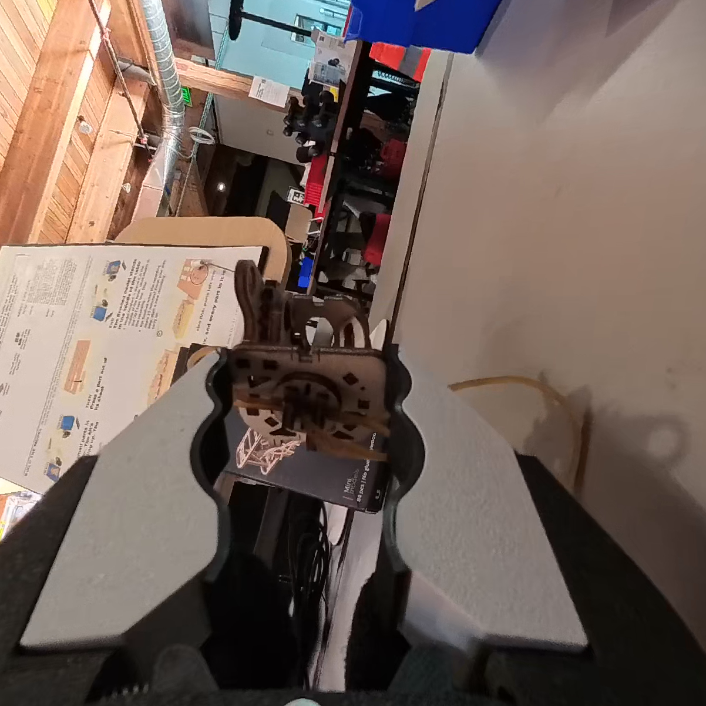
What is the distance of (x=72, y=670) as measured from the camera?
51 mm

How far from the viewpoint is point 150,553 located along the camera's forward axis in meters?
0.068

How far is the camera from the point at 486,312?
0.232 m

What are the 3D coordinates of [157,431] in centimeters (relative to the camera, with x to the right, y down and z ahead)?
(-4.1, 1.8, 9.5)

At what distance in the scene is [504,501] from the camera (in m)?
0.084

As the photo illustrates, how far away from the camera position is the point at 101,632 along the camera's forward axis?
2.20 inches

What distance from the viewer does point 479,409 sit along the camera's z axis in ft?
0.678

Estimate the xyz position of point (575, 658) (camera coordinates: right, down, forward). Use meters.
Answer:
(0.028, 0.040, 0.059)

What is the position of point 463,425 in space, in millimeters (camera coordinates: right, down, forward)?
(23, 17, 103)

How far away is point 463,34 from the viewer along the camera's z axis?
1.313 ft

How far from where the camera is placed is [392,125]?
533.6 cm

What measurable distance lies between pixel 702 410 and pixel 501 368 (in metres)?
0.098

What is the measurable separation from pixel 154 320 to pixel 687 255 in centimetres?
44.7

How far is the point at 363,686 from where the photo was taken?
85mm

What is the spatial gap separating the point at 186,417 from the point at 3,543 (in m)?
0.041
